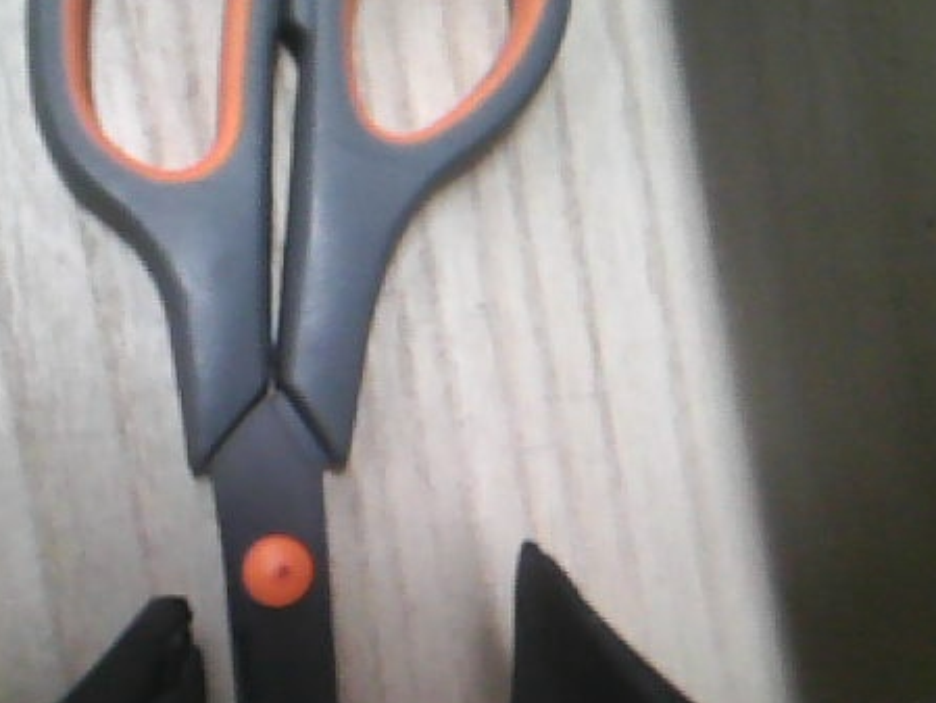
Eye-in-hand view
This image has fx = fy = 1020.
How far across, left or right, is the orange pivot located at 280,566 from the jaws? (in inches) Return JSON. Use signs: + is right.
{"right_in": -0.5}
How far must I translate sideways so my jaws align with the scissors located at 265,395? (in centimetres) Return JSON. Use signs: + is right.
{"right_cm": -1.5}
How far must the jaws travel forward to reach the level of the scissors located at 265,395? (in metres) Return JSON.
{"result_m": 0.037}
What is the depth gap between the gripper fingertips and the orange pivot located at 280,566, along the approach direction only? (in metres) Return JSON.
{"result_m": 0.025}
